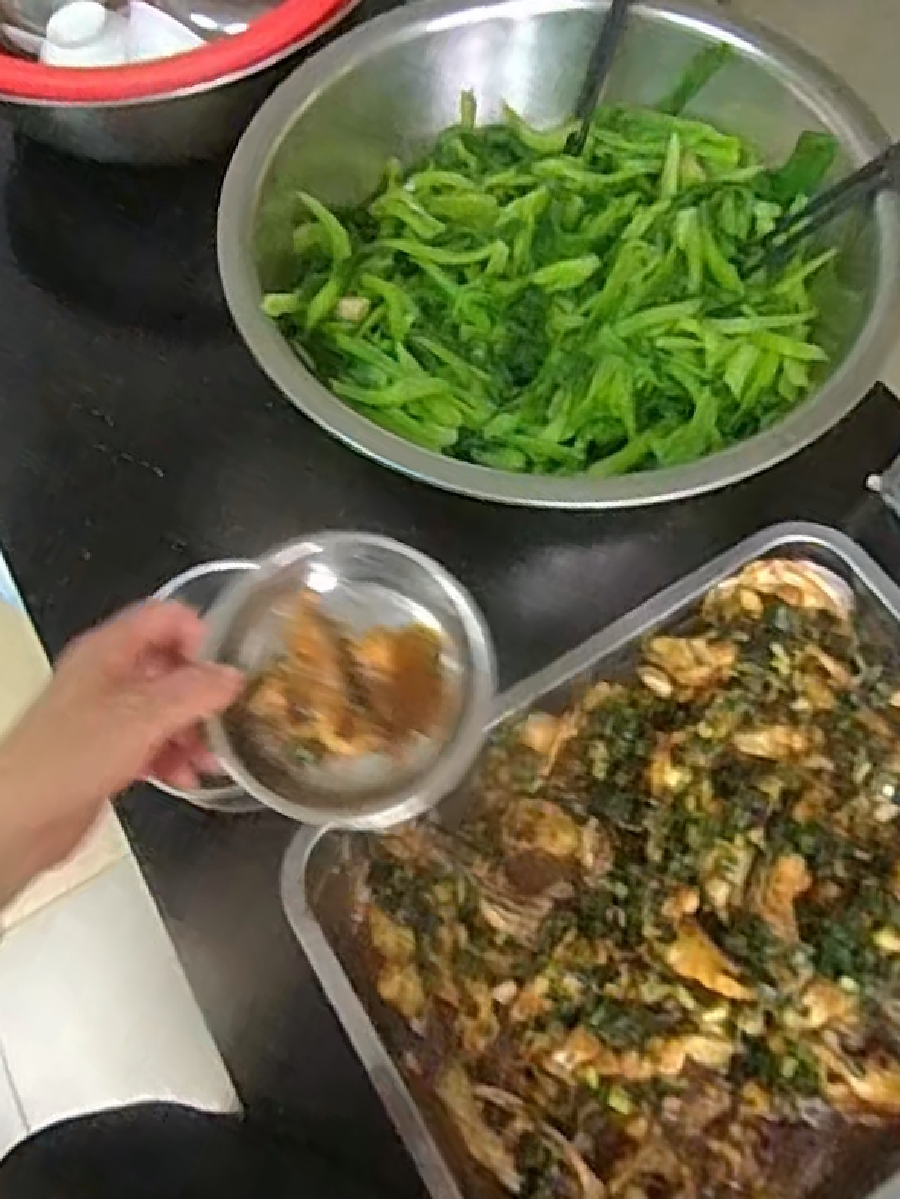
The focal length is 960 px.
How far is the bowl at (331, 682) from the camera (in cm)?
47.5
